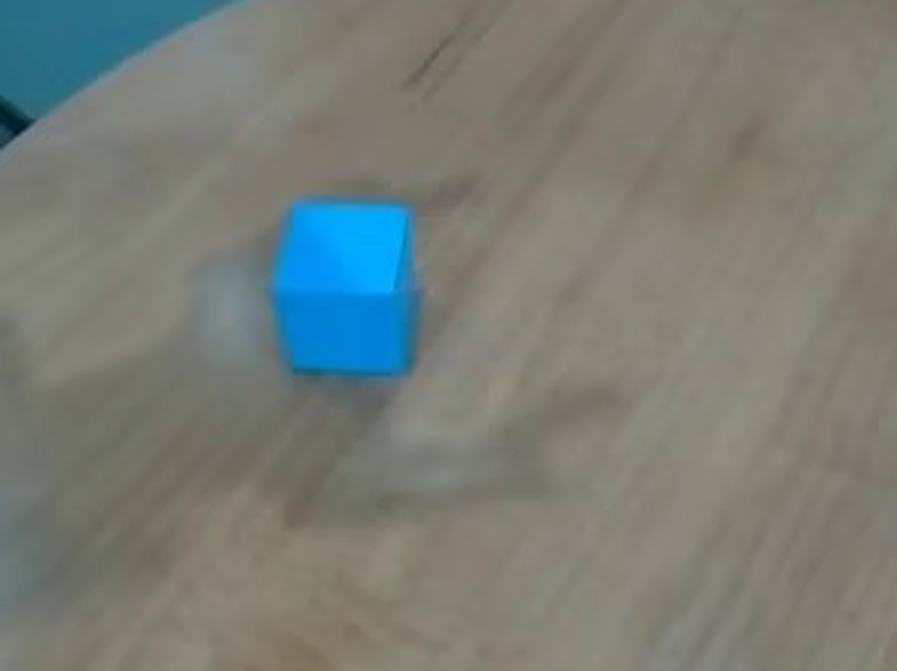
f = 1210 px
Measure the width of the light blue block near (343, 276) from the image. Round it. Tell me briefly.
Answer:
My estimate is 3 cm.
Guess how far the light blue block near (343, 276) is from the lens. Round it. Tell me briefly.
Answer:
It's 29 cm away.
